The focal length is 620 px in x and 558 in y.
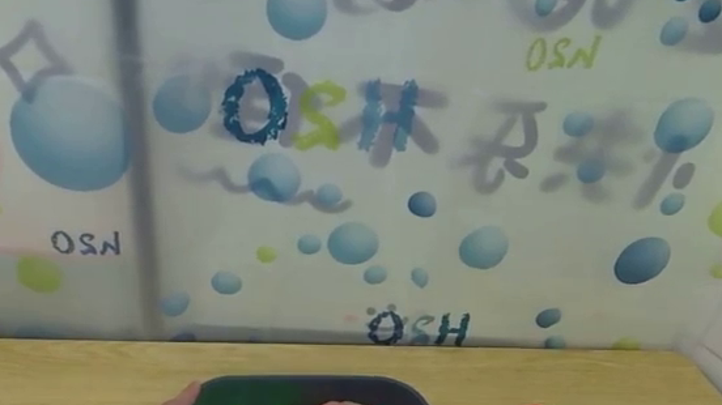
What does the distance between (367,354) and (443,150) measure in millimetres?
300

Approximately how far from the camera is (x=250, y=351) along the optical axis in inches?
29.76

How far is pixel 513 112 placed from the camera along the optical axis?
0.677 metres

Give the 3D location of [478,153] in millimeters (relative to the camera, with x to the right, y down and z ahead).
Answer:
(123, -56, 692)

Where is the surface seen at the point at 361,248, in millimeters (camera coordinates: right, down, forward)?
(1, 60, 737)

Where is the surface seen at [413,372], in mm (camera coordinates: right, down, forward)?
(65, 230, 748)

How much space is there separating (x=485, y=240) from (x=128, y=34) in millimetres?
450

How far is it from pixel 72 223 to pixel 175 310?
17.3cm

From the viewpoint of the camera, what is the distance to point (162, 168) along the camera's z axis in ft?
2.109

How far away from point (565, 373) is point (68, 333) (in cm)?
61.9

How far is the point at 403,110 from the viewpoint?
662 millimetres

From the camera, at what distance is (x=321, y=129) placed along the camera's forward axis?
661mm

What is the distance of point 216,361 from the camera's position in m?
0.724

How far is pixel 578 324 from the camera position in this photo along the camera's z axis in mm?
801

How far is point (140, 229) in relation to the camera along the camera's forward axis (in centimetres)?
66.8

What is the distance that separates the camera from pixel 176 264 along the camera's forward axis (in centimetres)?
71.2

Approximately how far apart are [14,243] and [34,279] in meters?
0.059

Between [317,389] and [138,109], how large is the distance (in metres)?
0.368
